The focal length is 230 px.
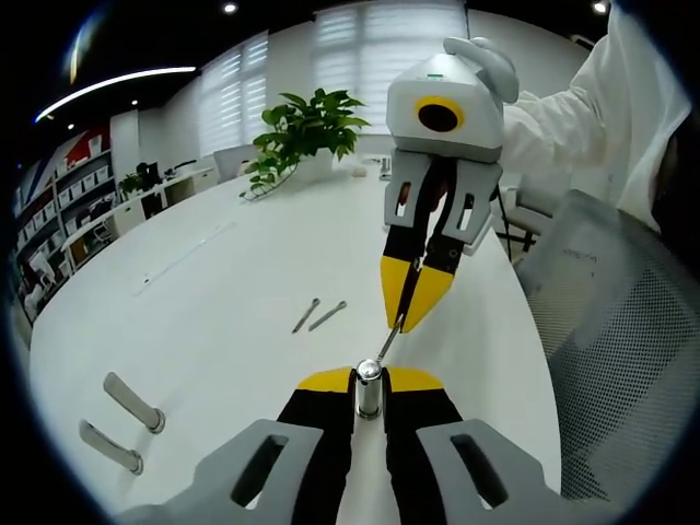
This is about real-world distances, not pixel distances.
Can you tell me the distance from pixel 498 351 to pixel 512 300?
9.4 cm

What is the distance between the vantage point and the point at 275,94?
2.06m

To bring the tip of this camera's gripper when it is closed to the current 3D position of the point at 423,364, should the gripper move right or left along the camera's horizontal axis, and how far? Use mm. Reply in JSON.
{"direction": "right", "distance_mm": 48}

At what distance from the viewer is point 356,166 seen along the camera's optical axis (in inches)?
44.32

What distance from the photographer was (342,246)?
0.37 meters

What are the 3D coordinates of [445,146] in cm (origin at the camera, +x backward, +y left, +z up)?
(-12.8, -5.2, 7.8)

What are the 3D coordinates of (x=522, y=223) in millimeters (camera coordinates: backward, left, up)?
(-1335, -1106, 306)

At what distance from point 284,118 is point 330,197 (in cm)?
41.5

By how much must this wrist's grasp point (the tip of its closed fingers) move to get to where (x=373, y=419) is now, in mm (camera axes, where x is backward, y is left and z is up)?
(-27, -3, -53)

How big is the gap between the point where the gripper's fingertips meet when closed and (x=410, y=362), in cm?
8.3

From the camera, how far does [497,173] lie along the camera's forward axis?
0.13 m

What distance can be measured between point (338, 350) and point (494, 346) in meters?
0.15

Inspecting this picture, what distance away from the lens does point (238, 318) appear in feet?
0.74

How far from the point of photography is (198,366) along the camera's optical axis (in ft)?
0.54

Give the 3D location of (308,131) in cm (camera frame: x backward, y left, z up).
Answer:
(-64.5, 18.1, 44.0)

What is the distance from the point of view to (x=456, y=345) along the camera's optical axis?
20.0 centimetres

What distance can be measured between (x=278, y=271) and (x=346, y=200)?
1.109ft

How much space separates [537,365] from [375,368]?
0.578 feet

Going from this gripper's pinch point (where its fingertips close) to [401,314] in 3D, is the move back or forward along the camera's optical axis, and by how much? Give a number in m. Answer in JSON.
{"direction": "forward", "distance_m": 0.033}

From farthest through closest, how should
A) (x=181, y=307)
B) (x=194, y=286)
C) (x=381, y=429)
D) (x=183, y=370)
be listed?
1. (x=194, y=286)
2. (x=181, y=307)
3. (x=183, y=370)
4. (x=381, y=429)

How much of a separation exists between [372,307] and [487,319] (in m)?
0.13

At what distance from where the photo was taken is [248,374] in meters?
0.17

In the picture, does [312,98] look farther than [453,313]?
Yes

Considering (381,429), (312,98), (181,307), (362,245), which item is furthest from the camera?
(312,98)

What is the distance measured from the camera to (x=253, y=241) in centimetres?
38.8

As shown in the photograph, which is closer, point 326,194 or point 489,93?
point 489,93

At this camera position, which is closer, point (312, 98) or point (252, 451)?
point (252, 451)
